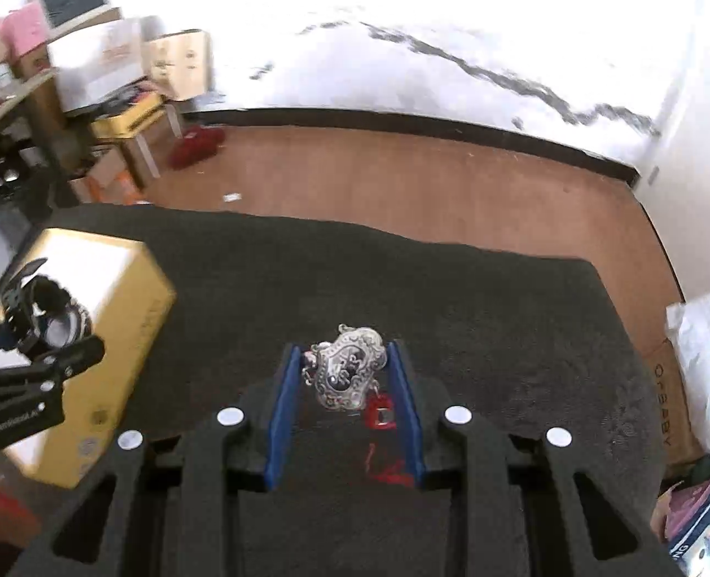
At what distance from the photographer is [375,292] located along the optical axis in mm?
424

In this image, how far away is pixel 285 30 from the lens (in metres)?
1.125

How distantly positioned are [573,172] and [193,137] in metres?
1.862

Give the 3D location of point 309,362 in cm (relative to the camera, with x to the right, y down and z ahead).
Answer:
(-1.7, 2.7, 12.3)

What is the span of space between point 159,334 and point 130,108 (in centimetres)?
118.7

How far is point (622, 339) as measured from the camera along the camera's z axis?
1.212ft

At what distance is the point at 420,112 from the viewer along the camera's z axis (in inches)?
53.78

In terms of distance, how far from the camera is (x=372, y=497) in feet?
0.936

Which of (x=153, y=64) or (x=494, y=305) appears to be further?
(x=153, y=64)

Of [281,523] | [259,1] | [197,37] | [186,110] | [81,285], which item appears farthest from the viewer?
[186,110]

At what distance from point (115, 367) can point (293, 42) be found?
4.755ft

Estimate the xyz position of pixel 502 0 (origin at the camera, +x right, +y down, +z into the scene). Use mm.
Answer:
(597, -1116, 859)

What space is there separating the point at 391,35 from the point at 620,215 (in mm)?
1295

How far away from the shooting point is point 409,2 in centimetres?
96.1

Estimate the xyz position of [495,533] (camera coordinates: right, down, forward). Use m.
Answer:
(0.025, 0.044, 0.044)

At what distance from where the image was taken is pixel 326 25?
109.5cm

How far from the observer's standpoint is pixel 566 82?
105.8cm

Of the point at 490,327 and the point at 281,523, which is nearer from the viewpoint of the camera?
the point at 281,523

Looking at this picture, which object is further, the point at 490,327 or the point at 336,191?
the point at 336,191

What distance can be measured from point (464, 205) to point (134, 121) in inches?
54.21

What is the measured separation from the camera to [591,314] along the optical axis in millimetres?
396

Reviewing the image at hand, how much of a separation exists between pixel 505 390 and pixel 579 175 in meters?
1.526

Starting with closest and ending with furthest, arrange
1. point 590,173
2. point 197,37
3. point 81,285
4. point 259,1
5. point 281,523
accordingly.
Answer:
point 281,523 → point 81,285 → point 259,1 → point 197,37 → point 590,173
